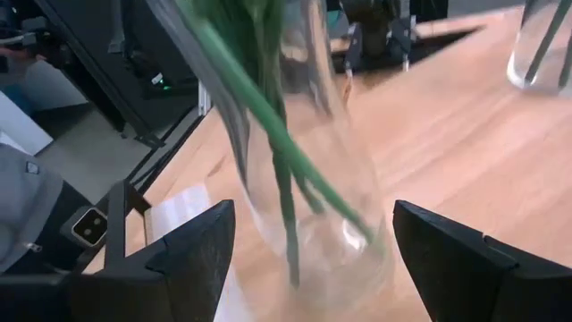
- the vase at pixel (541, 57) lateral offset from jaws (inches; positive means right): 5.7
- measured depth of the vase at pixel (541, 57) (inches): 7.1
